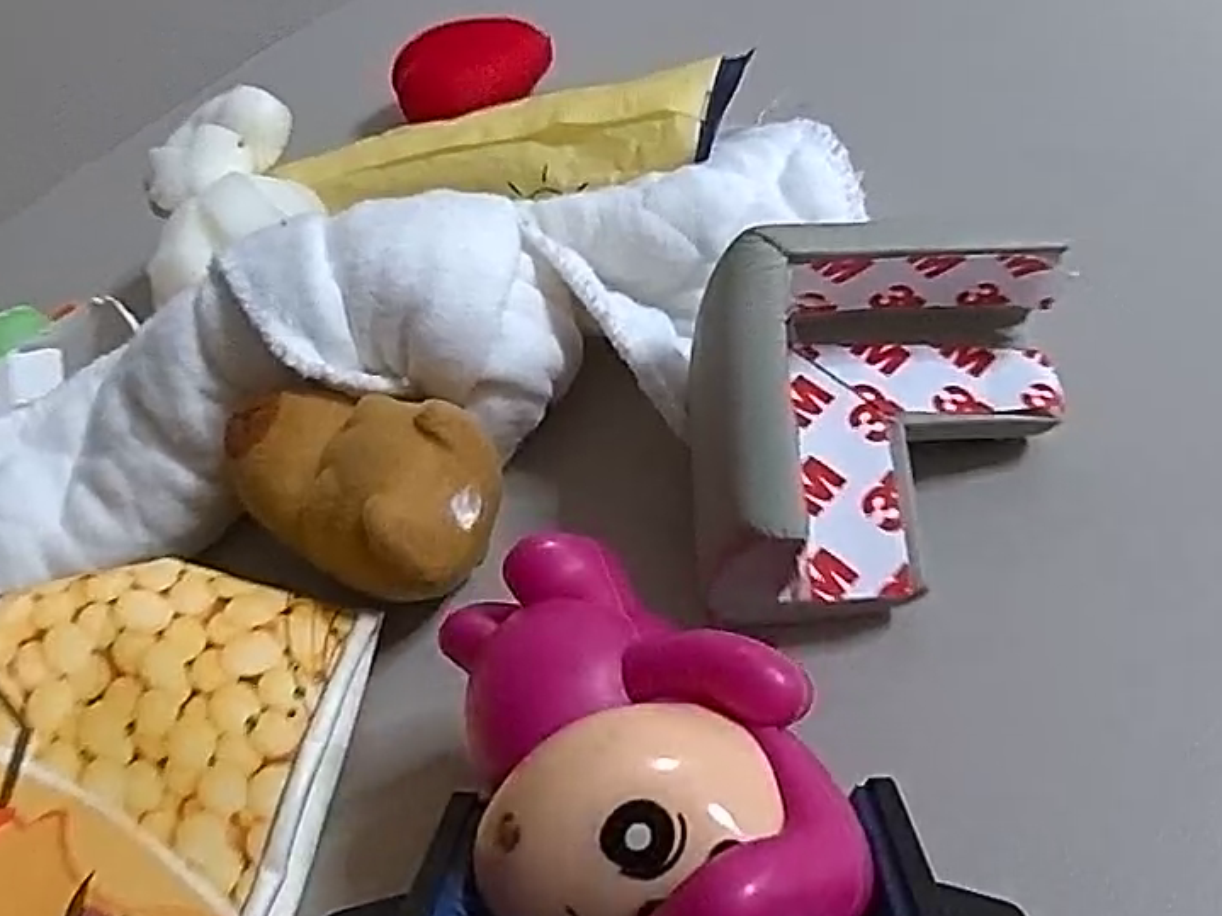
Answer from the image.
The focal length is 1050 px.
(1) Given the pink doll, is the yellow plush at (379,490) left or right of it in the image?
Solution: left
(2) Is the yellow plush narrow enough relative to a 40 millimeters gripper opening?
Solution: yes
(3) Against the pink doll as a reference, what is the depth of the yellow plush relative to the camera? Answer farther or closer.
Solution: farther
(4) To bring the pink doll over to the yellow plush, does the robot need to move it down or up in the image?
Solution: up
